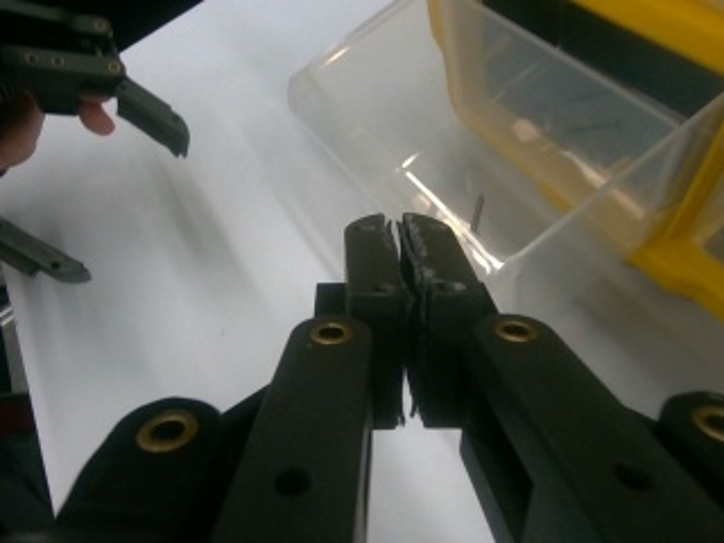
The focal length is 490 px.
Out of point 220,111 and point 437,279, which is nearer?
point 437,279

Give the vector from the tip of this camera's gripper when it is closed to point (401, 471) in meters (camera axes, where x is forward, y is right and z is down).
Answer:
(0.100, 0.009, 0.080)

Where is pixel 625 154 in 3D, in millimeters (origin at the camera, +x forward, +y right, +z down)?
(175, 94, -42)

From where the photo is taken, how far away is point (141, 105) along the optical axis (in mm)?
231

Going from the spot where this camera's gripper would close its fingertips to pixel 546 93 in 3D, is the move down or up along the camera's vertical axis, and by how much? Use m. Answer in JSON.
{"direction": "up", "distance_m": 0.075}

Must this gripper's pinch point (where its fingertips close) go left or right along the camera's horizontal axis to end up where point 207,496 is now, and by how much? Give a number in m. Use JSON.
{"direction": "left", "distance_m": 0.025}

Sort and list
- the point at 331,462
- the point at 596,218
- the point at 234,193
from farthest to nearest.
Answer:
the point at 234,193 > the point at 596,218 > the point at 331,462

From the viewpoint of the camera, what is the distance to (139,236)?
320 mm

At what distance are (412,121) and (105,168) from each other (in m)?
0.228

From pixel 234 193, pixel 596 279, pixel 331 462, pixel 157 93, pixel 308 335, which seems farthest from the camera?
pixel 157 93

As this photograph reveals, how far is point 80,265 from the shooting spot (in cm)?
20.5

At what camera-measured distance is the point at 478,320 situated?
0.082 meters

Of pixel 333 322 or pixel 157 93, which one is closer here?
pixel 333 322

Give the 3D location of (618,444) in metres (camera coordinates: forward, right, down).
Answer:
(0.054, 0.028, 0.019)

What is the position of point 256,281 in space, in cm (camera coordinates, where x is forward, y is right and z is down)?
(27.9, -6.0, 0.6)

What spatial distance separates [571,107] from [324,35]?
9.52 inches

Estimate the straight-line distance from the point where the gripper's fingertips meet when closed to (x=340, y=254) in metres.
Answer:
0.163

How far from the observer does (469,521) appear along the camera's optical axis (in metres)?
0.197

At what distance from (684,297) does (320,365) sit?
0.682ft

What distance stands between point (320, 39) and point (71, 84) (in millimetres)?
194

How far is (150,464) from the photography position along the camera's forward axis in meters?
0.054

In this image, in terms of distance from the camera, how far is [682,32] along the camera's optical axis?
0.138 meters

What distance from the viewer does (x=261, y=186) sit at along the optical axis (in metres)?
0.312

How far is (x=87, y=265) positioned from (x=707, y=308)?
34.7 centimetres

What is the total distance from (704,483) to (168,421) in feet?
0.206

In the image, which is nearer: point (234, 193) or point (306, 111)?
point (306, 111)

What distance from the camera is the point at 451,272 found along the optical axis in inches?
3.49
